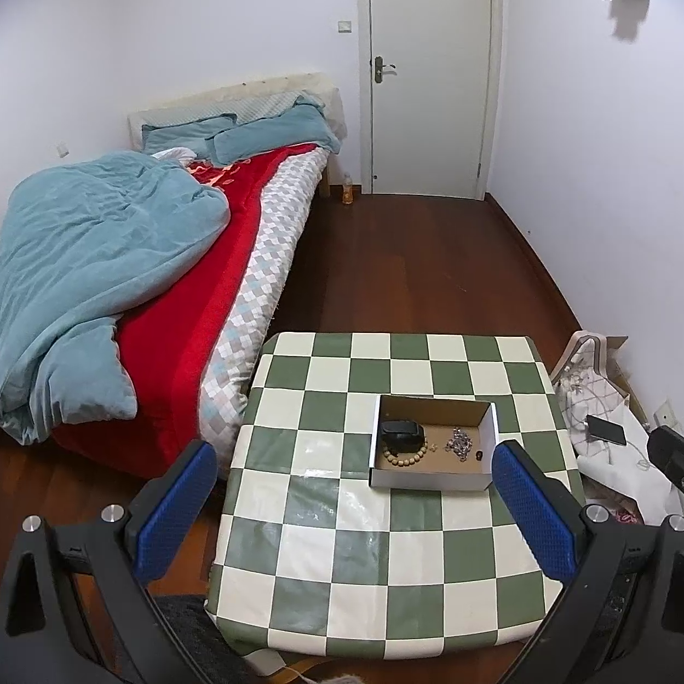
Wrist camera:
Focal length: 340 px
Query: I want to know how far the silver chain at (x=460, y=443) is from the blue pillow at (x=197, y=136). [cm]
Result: Best guess: 226.5 cm.
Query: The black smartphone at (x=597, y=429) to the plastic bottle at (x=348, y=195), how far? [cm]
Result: That's roughly 201.9 cm.
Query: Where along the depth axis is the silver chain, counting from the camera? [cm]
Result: It's roughly 49.1 cm from the lens.
